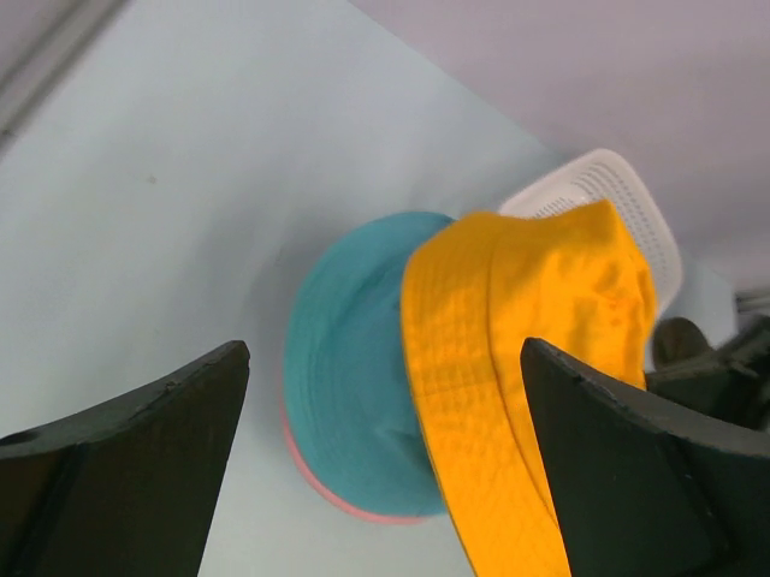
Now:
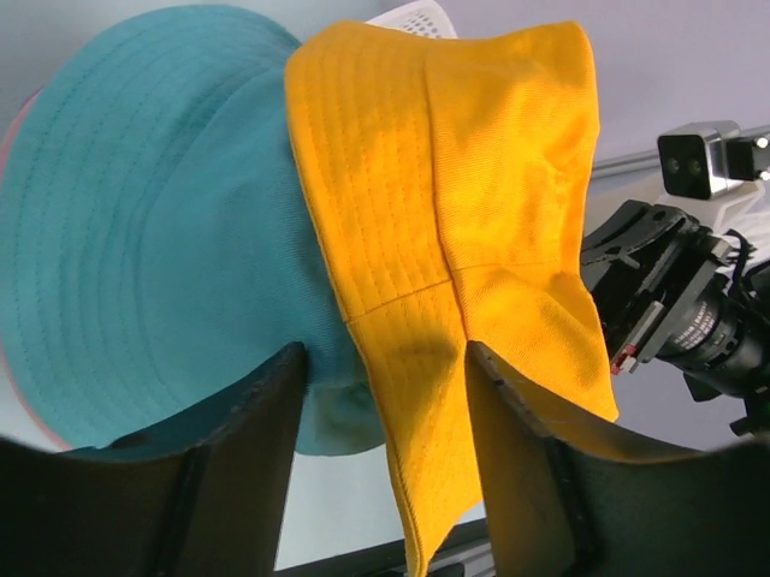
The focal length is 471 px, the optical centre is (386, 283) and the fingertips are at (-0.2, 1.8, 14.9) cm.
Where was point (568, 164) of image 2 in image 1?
[616, 295]
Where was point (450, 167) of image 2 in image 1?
[498, 307]
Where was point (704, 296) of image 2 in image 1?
out of view
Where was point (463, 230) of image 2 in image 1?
[509, 346]
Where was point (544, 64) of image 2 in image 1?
[581, 231]
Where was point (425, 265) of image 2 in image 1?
[477, 368]
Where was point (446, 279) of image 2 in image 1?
[493, 378]
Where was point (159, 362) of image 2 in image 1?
[343, 423]
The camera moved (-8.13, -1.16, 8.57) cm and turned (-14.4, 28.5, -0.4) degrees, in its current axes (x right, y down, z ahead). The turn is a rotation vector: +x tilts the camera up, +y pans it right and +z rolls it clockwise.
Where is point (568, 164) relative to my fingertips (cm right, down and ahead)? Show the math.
Match in image 1: (616, 295)
Lens distortion: small
Corrected for the turn = (616, 295) rotated by (14.4, -28.5, 0.4) degrees = (367, 178)
Shift in x = 367 - 568 = -201 px
Pixels from centre = 367 - 386 = -19 px
Depth = (focal length × move right - pixels from centre × move ahead) / shift = (471 × (-8.13) - (-19) × 8.57) / (-201) = (-3829.23 - (-162.83)) / (-201) = -3666.4 / (-201) = 18.2 cm
Right of the camera = (x - centre x) × depth / focal length = (568 - 386) × 18.2 / 471 = 7.0 cm
Down from the camera = (y - centre y) × depth / focal length = (164 - 283) × 18.2 / 471 = -4.6 cm
Offset = (right, down, depth) - fingertips = (7.0, -4.6, 18.2) - (-0.2, 1.8, 14.9) = (7.2, -6.4, 3.3) cm
Is that point where the fingertips would close? no
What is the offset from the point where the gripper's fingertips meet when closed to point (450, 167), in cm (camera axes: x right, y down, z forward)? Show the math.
Match in image 1: (498, 307)
Lens distortion: small
Corrected for the turn = (498, 307) rotated by (14.4, -28.5, 0.4) degrees = (257, 184)
Shift in x = 257 - 450 = -193 px
Pixels from centre = 257 - 386 = -129 px
Depth = (focal length × move right - pixels from centre × move ahead) / shift = (471 × (-8.13) - (-129) × 8.57) / (-193) = (-3829.23 - (-1105.53)) / (-193) = -2723.7 / (-193) = 14.1 cm
Right of the camera = (x - centre x) × depth / focal length = (450 - 386) × 14.1 / 471 = 1.9 cm
Down from the camera = (y - centre y) × depth / focal length = (167 - 283) × 14.1 / 471 = -3.5 cm
Offset = (right, down, depth) - fingertips = (1.9, -3.5, 14.1) - (-0.2, 1.8, 14.9) = (2.1, -5.3, -0.8) cm
Is that point where the fingertips would close? no
